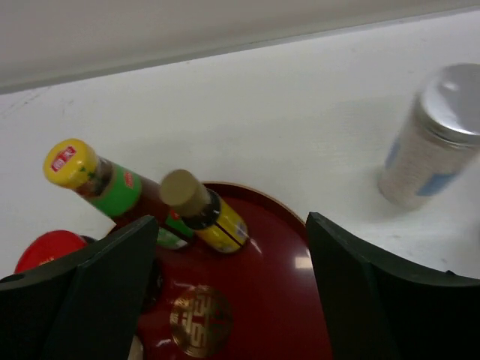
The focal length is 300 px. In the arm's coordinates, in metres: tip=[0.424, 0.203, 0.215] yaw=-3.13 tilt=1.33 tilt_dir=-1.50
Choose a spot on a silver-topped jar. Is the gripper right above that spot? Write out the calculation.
Silver-topped jar: pixel (437, 142)
Where the gripper would land: (279, 275)
Gap right in the image ≈ 0.131 m
Gap up in the image ≈ 0.064 m
Image right, in the arm's axes = (cos(yaw), sin(yaw)) = (cos(-3.13), sin(-3.13)) = (-1.000, -0.012)
Image up, in the arm's axes = (-sin(yaw), cos(yaw)) = (0.012, -1.000)
Move = gap right × image right + gap up × image up = 0.131 × (-1.000, -0.012) + 0.064 × (0.012, -1.000) = (-0.130, -0.066) m
New position = tip + move = (0.424, 0.203) + (-0.130, -0.066) = (0.294, 0.137) m
Distance to move = √((-0.130)² + (-0.066)²) = 0.146 m
Lined up (within 0.02 m)? 0.146 ≥ 0.02, so no
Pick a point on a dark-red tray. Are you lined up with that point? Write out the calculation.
Dark-red tray: pixel (247, 304)
Where the gripper would land: (279, 275)
Gap right in the image ≈ -0.035 m
Gap up in the image ≈ -0.028 m
Image right, in the arm's axes = (cos(yaw), sin(yaw)) = (cos(-3.13), sin(-3.13)) = (-1.000, -0.012)
Image up, in the arm's axes = (-sin(yaw), cos(yaw)) = (0.012, -1.000)
Move = gap right × image right + gap up × image up = -0.035 × (-1.000, -0.012) + (-0.028) × (0.012, -1.000) = (0.035, 0.028) m
New position = tip + move = (0.424, 0.203) + (0.035, 0.028) = (0.459, 0.231) m
Distance to move = √(0.035² + 0.028²) = 0.045 m
Lined up (within 0.02 m)? 0.045 ≥ 0.02, so no
